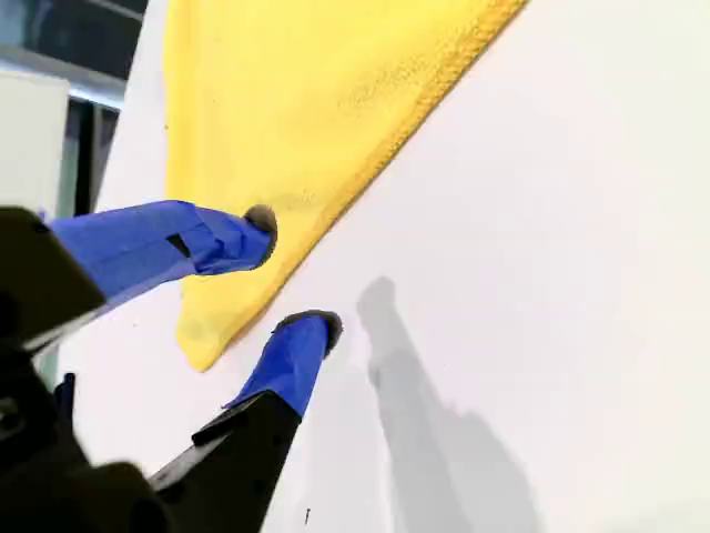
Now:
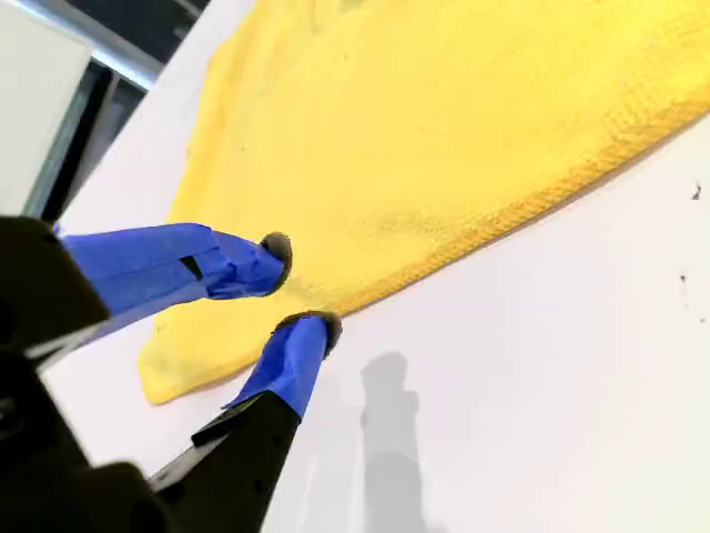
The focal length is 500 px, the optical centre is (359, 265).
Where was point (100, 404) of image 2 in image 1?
[150, 391]
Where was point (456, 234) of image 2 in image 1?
[435, 66]
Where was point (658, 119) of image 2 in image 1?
out of view
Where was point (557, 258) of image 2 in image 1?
[551, 39]
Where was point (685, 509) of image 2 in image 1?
out of view
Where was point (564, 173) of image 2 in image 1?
out of view
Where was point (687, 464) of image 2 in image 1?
out of view
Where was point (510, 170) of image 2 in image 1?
out of view
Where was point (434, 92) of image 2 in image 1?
out of view
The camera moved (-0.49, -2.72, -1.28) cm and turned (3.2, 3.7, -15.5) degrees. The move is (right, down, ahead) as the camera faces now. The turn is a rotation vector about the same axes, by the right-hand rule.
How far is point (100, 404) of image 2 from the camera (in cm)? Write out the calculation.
Same point in image 1: (150, 391)
Lens distortion: small
Without the rotation = (150, 391) rotated by (-3.2, -3.7, 15.5) degrees = (77, 357)
Parallax in y = 357 - 404 = -47 px
Pixels from centre = 357 - 265 = 92 px
Depth = (focal length * move down - pixels from centre * move ahead) / parallax = (500 * (-2.72) - 92 * (-1.28)) / (-47) = (-1360 - (-117.76)) / (-47) = -1242.24 / (-47) = 26.4 cm
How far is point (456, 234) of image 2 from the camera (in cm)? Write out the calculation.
Same point in image 1: (435, 66)
Lens distortion: small
Without the rotation = (435, 66) rotated by (-3.2, -3.7, 15.5) degrees = (447, 122)
Parallax in y = 122 - 234 = -112 px
Pixels from centre = 122 - 265 = -143 px
Depth = (focal length * move down - pixels from centre * move ahead) / parallax = (500 * (-2.72) - (-143) * (-1.28)) / (-112) = (-1360 - 183.04) / (-112) = -1543.04 / (-112) = 13.8 cm
